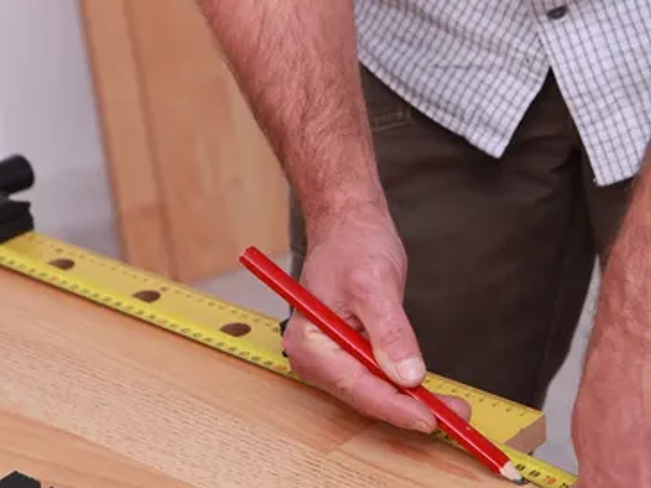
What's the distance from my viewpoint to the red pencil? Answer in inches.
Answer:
43.6 inches
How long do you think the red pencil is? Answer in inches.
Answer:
7.3 inches
